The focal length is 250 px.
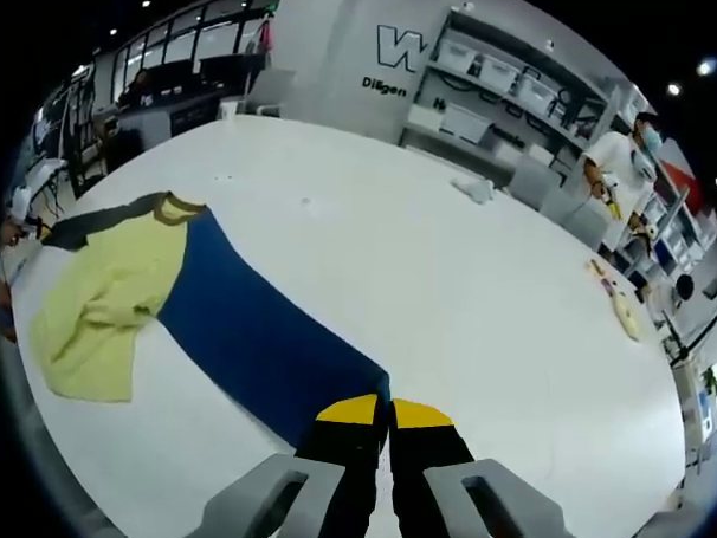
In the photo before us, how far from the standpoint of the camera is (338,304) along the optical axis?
311 mm

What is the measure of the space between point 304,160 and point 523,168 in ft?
5.723

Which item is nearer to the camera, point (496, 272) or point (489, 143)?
point (496, 272)

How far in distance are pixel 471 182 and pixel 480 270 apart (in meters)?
0.428

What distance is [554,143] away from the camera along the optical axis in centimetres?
175.7

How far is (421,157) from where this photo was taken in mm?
852

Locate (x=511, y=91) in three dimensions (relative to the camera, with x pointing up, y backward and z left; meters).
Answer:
(1.419, -1.310, -1.143)

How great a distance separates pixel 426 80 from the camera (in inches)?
72.82

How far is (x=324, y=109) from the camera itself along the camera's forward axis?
2.283m

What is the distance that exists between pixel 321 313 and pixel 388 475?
0.197m

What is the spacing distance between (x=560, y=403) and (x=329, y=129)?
3.527 feet

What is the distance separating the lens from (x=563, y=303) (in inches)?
16.96

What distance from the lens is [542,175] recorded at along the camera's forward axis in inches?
58.25

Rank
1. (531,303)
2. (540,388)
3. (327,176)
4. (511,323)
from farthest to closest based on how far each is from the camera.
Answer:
(327,176)
(531,303)
(511,323)
(540,388)

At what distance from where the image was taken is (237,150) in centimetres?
59.3

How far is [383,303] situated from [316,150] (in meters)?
0.543

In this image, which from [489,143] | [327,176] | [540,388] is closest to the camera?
[540,388]

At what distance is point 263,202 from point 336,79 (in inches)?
96.18

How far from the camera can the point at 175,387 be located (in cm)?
18.7

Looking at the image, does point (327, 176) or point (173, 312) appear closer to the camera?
point (173, 312)

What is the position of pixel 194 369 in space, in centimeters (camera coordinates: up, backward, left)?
(-10.2, -20.8, 17.5)

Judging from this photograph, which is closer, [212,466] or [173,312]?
[212,466]

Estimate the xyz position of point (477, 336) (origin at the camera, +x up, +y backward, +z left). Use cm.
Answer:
(-9.5, -31.8, -16.8)
